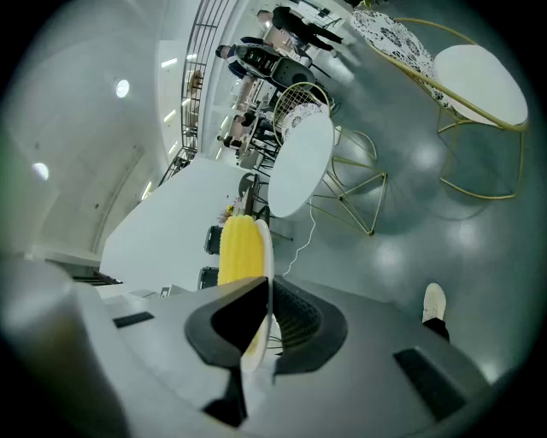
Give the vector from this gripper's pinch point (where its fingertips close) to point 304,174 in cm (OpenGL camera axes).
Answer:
(12.7, 21.3, -36.5)

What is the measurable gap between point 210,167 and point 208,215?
1.581 meters

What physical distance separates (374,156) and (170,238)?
359.2 centimetres

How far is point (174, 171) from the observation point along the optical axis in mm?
4356

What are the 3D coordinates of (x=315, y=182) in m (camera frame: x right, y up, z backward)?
(0.129, 0.101, -0.372)

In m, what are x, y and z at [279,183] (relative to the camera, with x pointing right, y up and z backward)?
(0.032, 0.175, -0.677)

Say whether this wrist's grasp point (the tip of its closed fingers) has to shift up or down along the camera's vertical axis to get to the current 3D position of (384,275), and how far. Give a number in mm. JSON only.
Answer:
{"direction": "down", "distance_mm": 289}

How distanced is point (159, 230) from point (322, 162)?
11.296 feet

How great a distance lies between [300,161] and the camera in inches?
20.97

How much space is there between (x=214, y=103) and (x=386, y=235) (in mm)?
5561

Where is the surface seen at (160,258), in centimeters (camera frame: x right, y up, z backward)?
(-243.2, -92.0, -219.1)

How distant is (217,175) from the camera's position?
11.178 ft

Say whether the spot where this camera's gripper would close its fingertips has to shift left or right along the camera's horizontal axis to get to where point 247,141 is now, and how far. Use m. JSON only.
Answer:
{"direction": "left", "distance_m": 0.564}

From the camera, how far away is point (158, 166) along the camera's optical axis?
14.151 ft

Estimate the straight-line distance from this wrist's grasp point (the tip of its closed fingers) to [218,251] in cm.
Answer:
257.0

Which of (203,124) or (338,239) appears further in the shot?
(203,124)

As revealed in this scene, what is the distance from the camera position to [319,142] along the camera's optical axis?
408 mm

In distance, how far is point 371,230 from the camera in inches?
28.61

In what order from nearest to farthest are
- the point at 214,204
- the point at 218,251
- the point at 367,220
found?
the point at 367,220, the point at 218,251, the point at 214,204

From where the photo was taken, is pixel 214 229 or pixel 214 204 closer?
pixel 214 229

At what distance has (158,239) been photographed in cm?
230.7

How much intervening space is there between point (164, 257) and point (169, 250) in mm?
191

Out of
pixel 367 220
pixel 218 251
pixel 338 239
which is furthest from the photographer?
pixel 218 251

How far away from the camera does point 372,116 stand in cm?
81.5

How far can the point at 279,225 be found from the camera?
2.034 m

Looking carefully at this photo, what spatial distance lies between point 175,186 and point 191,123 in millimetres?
3316
